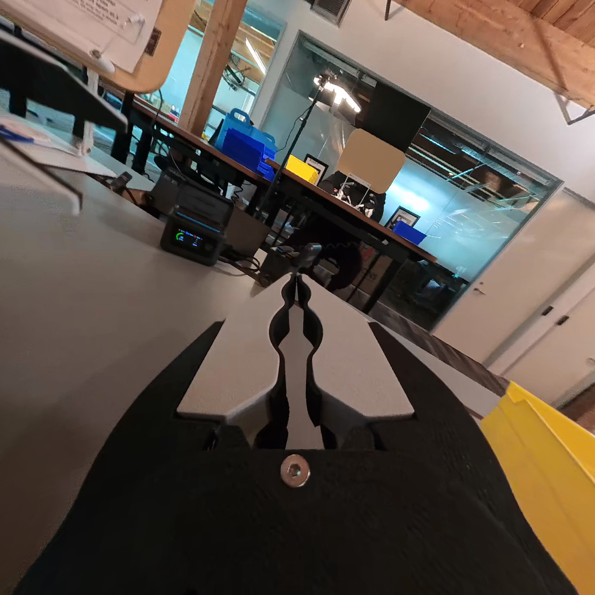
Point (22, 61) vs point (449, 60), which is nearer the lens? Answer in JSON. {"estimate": "point (22, 61)"}
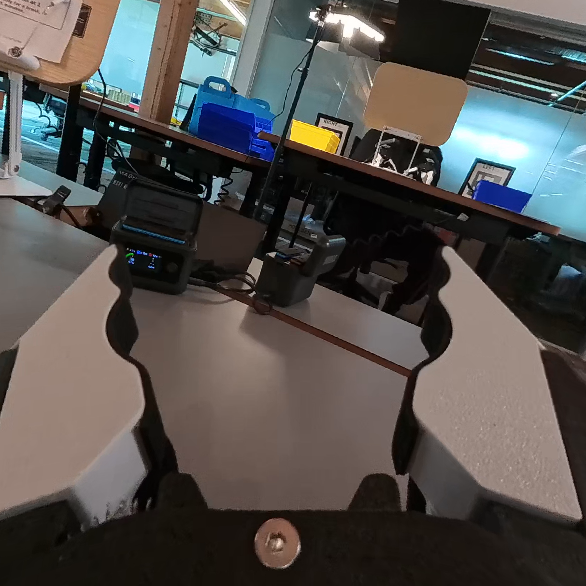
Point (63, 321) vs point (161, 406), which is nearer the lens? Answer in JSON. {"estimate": "point (63, 321)"}
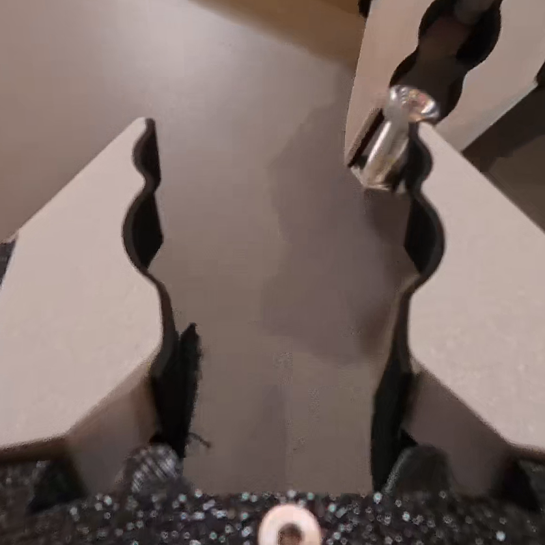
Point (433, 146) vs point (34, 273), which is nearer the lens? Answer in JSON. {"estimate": "point (34, 273)"}
